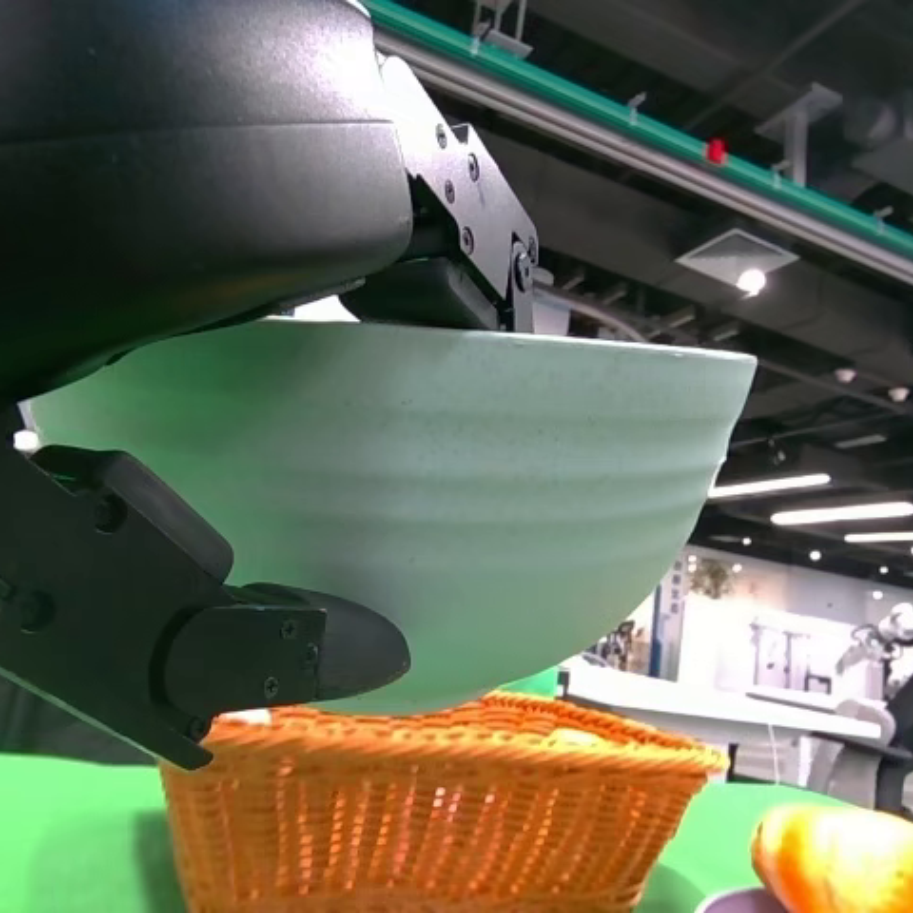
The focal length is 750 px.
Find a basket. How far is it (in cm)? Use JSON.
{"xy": [436, 809], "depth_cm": 32.3}
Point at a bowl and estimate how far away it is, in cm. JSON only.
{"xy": [436, 516], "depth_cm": 11.6}
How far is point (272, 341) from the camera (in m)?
0.104
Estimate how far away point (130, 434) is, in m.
0.120
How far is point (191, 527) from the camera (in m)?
0.088
